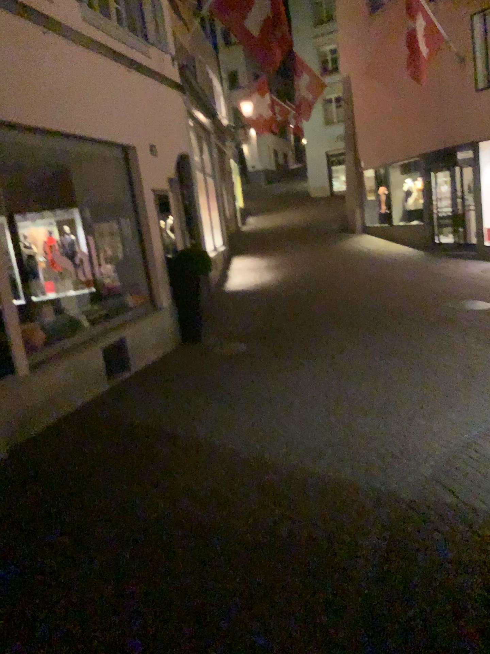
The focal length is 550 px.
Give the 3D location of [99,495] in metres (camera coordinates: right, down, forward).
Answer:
(-0.93, 1.13, 3.54)

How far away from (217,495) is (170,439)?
40.5 inches

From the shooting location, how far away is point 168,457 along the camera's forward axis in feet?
13.4

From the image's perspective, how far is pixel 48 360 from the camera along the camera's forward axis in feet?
16.1

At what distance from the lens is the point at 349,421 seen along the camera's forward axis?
4.68 metres

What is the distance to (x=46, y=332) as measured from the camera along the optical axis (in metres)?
4.95

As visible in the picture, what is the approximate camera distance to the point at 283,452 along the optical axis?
4113 millimetres

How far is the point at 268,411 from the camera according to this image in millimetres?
4930

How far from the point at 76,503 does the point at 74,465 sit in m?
0.61

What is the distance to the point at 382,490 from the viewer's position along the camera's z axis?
11.3 ft

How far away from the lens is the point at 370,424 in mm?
4621

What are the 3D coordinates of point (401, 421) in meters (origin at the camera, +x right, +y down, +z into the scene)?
(1.33, 0.86, 4.67)

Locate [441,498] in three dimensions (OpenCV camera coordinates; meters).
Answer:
(1.19, 1.07, 3.30)

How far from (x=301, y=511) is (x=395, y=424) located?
170 centimetres

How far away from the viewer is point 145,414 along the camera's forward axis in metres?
4.93
